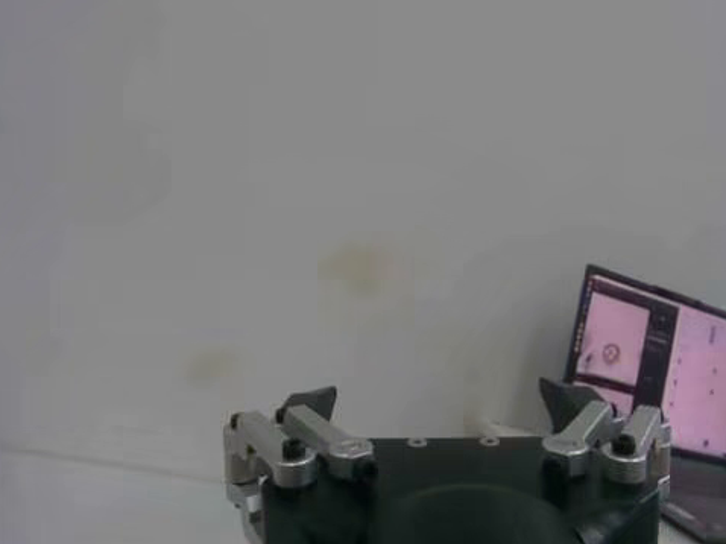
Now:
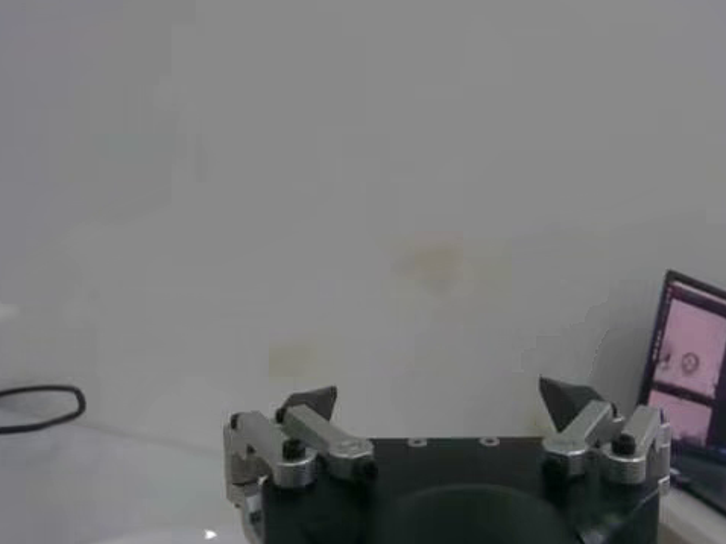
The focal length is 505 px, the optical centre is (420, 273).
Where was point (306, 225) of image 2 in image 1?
[225, 229]
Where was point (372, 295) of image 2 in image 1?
[297, 298]
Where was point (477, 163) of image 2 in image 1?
[400, 163]
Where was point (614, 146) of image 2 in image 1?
[536, 144]
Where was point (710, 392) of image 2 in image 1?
[630, 380]
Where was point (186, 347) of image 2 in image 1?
[100, 358]
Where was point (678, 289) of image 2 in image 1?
[598, 282]
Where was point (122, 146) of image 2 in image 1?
[21, 152]
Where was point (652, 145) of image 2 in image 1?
[573, 142]
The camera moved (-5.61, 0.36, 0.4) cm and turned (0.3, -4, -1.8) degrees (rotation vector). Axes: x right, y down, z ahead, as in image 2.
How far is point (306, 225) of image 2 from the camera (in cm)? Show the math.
Same point in image 1: (225, 229)
Lens distortion: small
Corrected for the turn = (225, 229) rotated by (-0.3, 4, 1.8) degrees = (266, 227)
Parallax in x = 266 - 306 = -40 px
Pixels from centre = 266 - 420 = -154 px
Depth = (focal length * move right - pixels from centre * move ahead) / parallax = (505 * (-5.61) - (-154) * 0.4) / (-40) = (-2833.05 - (-61.6)) / (-40) = -2771.45 / (-40) = 69.3 cm
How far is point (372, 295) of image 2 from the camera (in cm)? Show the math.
Same point in image 1: (297, 298)
Lens distortion: small
Corrected for the turn = (297, 298) rotated by (-0.3, 4, 1.8) degrees = (333, 297)
Parallax in x = 333 - 372 = -39 px
Pixels from centre = 333 - 420 = -87 px
Depth = (focal length * move right - pixels from centre * move ahead) / parallax = (505 * (-5.61) - (-87) * 0.4) / (-39) = (-2833.05 - (-34.8)) / (-39) = -2798.25 / (-39) = 71.8 cm
